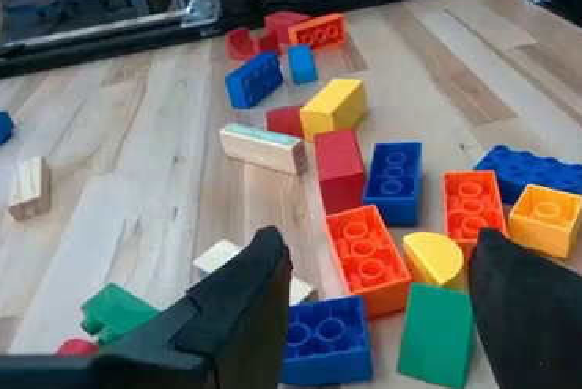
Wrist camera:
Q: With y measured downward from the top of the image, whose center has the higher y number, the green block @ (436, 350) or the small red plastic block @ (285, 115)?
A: the green block
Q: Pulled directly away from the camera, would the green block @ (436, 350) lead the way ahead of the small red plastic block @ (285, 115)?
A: no
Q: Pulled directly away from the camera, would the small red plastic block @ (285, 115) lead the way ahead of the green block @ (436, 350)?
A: yes
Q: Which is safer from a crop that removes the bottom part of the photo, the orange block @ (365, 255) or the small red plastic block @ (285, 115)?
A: the small red plastic block
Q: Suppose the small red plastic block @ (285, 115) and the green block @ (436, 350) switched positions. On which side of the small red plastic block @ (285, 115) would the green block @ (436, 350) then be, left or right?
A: left
